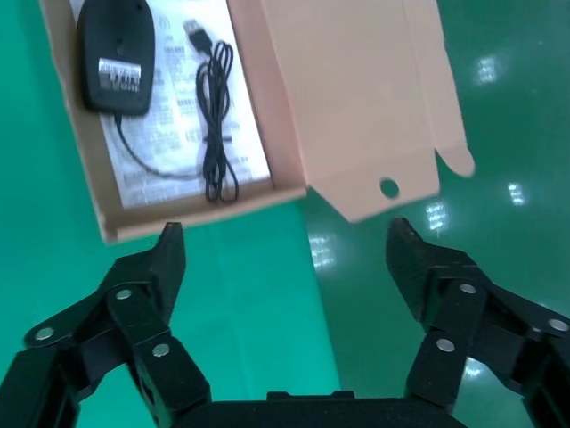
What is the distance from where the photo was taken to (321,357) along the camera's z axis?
41.4 cm

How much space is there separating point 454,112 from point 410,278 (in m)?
0.41

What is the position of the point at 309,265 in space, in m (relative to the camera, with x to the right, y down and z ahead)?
(0.025, 0.054, 0.413)

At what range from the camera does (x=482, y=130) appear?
1.656 ft

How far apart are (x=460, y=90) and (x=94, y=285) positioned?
0.46m

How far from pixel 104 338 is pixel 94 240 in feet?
0.74

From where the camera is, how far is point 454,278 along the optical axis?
116mm

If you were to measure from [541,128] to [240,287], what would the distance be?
487mm

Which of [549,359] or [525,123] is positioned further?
[525,123]

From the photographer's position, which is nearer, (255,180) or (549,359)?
(549,359)

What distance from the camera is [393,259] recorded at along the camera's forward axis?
0.495 feet

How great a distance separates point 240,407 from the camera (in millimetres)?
69

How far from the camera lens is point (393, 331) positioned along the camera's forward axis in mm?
473

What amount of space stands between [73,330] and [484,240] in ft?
1.64

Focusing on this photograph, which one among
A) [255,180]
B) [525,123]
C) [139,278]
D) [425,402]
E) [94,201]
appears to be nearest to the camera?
[425,402]

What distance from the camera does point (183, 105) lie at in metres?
0.35

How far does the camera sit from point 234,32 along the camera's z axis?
1.238 ft

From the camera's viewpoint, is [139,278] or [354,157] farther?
[354,157]

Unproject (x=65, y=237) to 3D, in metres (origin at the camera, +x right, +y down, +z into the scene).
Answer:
(-0.169, 0.018, 0.287)

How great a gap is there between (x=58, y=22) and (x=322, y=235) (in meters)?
0.31

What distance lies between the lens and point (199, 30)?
35.9cm

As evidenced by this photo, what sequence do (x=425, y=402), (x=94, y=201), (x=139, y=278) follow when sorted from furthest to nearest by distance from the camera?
(x=94, y=201) > (x=139, y=278) > (x=425, y=402)

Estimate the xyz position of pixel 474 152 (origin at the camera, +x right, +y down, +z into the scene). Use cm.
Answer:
(23.3, -7.7, 49.4)
